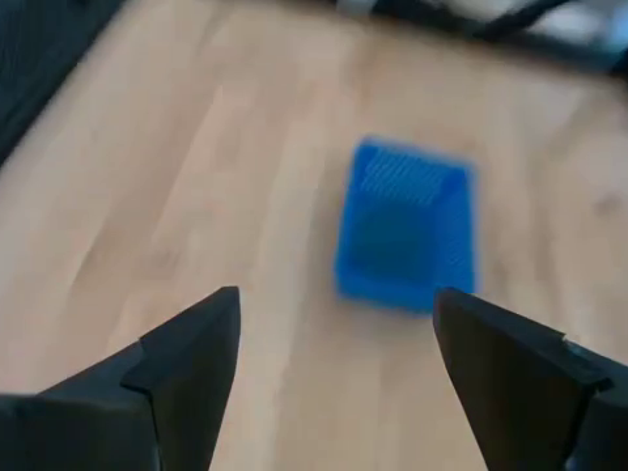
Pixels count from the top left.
[request] Need the farther of the surface at [423, 391] and the surface at [127, 42] from the camera.
[reply] surface at [127, 42]
[request] Report the depth value at the surface at [246, 302]. Report lengths in cm. Just the number.
[reply] 34.8
[request] Please report the distance between the lens and the surface at [4, 215]. Report lengths in cm. Just the number.
[reply] 34.6
[request] Tell me if the surface at [170, 200] is nearer to the camera than 70 cm.
[reply] Yes
[request] Give the depth of the surface at [177, 381] relative to the camera. Report lengths in cm. Just the number.
[reply] 6.5
[request] What's the depth to the surface at [575, 368]? Report lengths in cm. Just the number.
[reply] 6.6
[request] The surface at [423, 391] is how far from the surface at [177, 381]? Report lengths in cm. Just the number.
[reply] 31.1
